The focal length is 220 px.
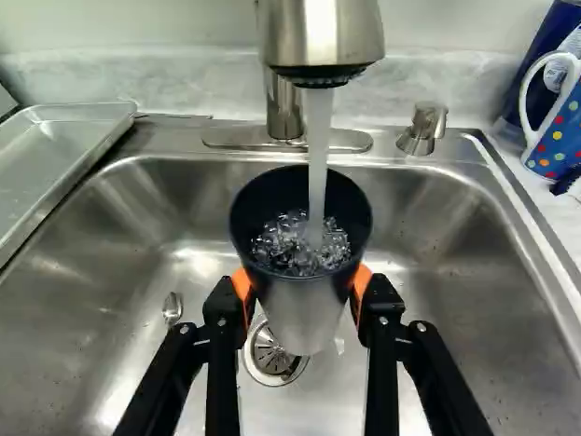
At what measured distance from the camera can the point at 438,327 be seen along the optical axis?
329mm

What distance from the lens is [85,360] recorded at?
30.3 centimetres

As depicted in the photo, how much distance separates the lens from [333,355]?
0.353 m

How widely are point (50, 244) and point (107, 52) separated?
12.24 inches

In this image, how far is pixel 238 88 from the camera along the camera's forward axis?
38.0 centimetres

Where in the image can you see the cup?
(297, 305)

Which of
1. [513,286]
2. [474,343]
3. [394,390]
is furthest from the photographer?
[474,343]

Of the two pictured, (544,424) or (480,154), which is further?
(480,154)

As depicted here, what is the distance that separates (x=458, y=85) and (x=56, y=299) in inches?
24.86

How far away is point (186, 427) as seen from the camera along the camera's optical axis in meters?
0.307

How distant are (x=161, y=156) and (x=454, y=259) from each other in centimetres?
47.0

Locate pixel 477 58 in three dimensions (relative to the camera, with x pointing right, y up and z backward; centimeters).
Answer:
(27.7, 23.6, -31.4)

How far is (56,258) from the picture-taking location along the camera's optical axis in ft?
0.895

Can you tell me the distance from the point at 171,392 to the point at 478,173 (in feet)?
1.283

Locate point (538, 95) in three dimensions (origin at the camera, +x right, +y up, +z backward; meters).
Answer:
(0.322, 0.160, -0.267)

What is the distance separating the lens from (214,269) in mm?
444

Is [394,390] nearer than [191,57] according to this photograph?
Yes

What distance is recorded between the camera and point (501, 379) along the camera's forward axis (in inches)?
8.50
